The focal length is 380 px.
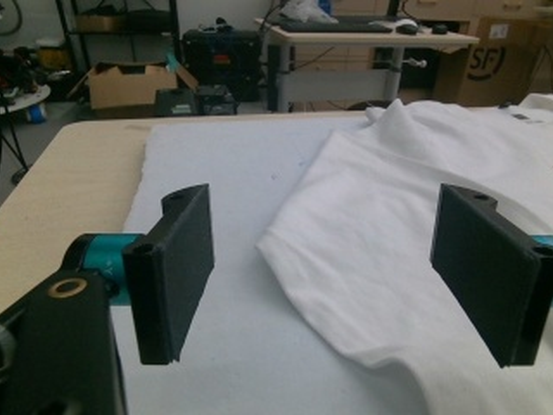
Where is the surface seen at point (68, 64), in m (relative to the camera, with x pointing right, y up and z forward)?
(-1.415, 0.971, 2.591)

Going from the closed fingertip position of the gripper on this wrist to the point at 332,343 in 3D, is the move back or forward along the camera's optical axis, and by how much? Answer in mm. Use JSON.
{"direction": "forward", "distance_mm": 47}

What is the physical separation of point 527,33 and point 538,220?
2.491m

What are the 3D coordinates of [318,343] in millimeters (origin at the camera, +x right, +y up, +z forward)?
(18, -58, 158)

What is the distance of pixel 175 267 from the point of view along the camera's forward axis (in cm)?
8.0

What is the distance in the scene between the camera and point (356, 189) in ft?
0.902

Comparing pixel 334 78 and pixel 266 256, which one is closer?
pixel 266 256

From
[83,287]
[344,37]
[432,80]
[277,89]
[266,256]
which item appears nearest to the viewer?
[83,287]

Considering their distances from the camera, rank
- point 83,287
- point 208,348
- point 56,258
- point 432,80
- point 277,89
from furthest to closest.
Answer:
1. point 432,80
2. point 277,89
3. point 56,258
4. point 208,348
5. point 83,287

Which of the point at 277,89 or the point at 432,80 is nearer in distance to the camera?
the point at 277,89

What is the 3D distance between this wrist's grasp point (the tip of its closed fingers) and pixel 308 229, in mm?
120

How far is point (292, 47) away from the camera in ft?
5.565

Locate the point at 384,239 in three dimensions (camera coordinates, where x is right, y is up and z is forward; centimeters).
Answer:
(6.5, -1.9, 22.2)

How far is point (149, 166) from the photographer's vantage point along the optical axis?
0.984 feet

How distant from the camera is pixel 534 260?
0.229ft

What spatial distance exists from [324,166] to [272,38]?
131.3cm

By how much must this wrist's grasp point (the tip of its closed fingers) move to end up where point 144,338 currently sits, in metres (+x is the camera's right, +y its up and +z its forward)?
(-0.041, -0.024, -0.035)

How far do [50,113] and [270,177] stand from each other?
258.1 cm

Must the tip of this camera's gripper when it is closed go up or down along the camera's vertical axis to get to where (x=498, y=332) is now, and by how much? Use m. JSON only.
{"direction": "down", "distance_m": 0.026}

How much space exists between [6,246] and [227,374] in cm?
18.3

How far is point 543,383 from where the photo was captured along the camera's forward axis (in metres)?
0.143

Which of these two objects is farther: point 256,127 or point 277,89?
point 277,89

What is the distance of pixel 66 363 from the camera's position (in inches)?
2.07

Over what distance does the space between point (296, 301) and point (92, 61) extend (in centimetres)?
306.7

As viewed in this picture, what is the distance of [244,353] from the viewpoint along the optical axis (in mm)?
154

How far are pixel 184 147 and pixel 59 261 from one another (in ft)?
0.480

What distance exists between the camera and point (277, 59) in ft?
5.900
